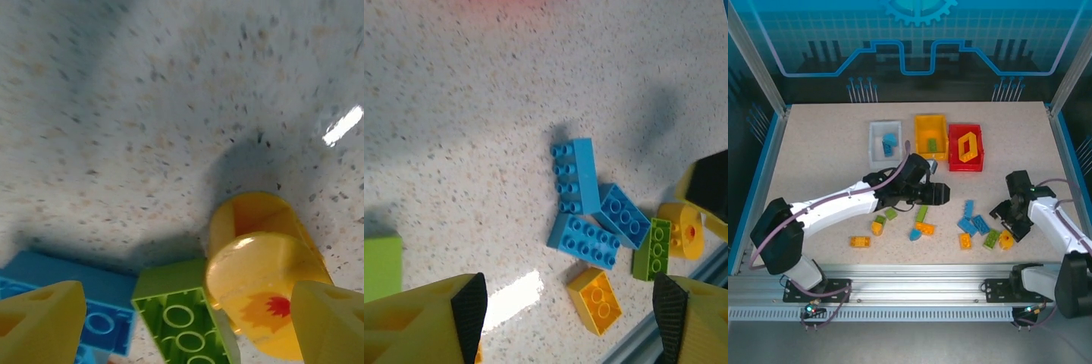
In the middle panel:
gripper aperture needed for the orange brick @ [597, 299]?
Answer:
3.7 centimeters
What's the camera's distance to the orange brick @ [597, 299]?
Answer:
25.9 centimeters
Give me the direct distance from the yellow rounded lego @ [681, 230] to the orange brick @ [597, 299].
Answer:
12.3 centimeters
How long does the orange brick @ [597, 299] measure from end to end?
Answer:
5.4 centimeters
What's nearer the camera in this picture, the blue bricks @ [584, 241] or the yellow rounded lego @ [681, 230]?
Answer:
The blue bricks
